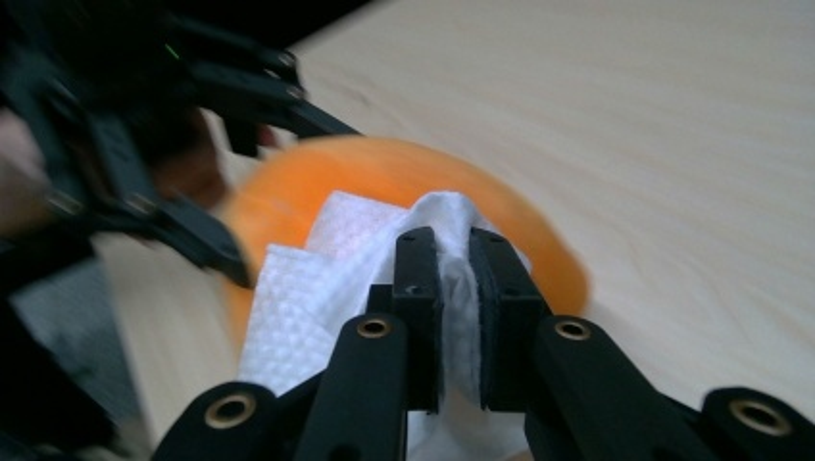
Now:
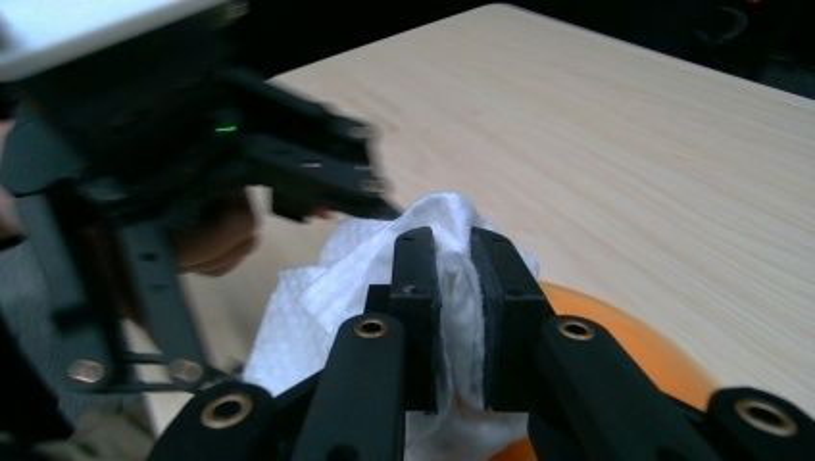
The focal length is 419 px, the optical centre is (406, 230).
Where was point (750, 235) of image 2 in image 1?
[757, 133]
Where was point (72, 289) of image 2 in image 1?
moved
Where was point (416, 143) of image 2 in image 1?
[389, 108]
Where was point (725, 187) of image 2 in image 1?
[727, 88]
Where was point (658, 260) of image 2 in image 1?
[649, 179]
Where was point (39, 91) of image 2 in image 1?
moved
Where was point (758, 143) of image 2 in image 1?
[767, 32]
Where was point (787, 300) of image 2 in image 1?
[802, 196]
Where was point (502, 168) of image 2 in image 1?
[478, 115]
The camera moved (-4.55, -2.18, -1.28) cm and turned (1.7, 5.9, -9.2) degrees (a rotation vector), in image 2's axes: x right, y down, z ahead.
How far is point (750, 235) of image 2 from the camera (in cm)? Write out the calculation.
Same point in image 1: (757, 133)
Lens distortion: small
With the camera's turn undone = (757, 133) rotated by (-1.7, -5.9, 9.2) degrees = (697, 202)
Shift in x = 697 - 750 = -53 px
Pixels from centre = 697 - 406 = 291 px
Depth = (focal length * move right - pixels from centre * move ahead) / shift = (419 * (-4.55) - 291 * (-1.28)) / (-53) = (-1906.45 - (-372.48)) / (-53) = -1533.97 / (-53) = 28.9 cm
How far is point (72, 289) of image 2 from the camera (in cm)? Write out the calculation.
Same point in image 1: it moved, so can't triangulate
Estimated depth ~ 10.8 cm
